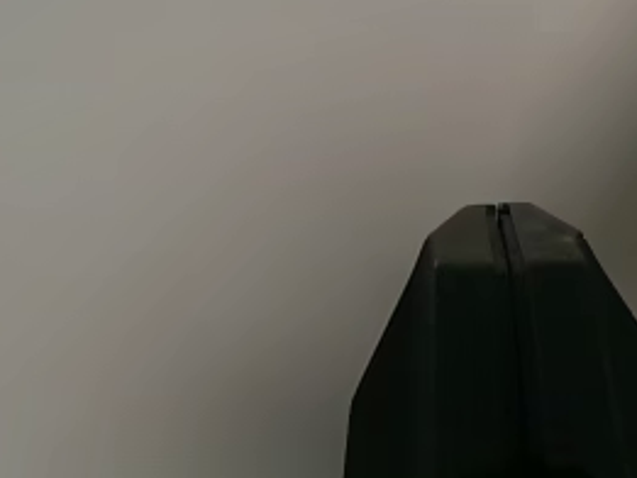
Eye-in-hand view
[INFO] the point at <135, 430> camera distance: 17.4 centimeters
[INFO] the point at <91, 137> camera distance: 19.5 centimeters
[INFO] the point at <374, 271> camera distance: 17.3 centimeters
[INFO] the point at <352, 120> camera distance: 18.3 centimeters
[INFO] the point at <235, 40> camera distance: 19.4 centimeters
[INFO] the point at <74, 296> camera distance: 18.5 centimeters
